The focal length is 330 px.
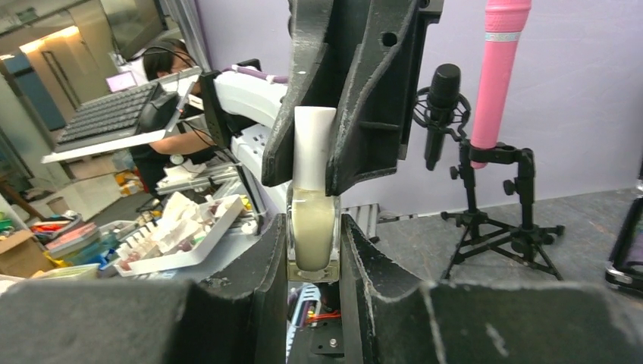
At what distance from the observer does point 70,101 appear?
12.431ft

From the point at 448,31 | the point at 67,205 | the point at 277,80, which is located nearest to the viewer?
the point at 277,80

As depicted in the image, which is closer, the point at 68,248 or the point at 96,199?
the point at 68,248

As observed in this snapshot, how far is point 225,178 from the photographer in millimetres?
1275

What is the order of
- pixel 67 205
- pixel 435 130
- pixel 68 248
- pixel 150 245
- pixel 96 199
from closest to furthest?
pixel 435 130, pixel 150 245, pixel 68 248, pixel 67 205, pixel 96 199

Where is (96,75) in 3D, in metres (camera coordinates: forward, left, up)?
(3.623, 2.491, 1.201)

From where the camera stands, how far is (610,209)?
1.834 ft

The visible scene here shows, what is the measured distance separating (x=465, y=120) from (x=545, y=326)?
550 millimetres

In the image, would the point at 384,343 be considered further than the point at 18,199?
No

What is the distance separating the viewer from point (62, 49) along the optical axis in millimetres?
3541

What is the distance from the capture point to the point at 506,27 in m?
0.355

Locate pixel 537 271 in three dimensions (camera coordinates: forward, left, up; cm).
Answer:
(48.6, -32.5, -13.2)

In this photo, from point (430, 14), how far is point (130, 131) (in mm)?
643

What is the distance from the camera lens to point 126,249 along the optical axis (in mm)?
834

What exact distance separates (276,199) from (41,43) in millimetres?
4521

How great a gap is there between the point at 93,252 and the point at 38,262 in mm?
340

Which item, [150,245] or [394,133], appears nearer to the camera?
[394,133]

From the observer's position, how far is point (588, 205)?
0.585 meters

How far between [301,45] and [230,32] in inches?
24.12

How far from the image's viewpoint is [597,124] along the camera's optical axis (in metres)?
0.630

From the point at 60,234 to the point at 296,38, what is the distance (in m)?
3.272

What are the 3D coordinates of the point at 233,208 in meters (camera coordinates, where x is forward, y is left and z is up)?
(0.906, 0.240, -0.069)

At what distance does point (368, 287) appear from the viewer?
7.3cm
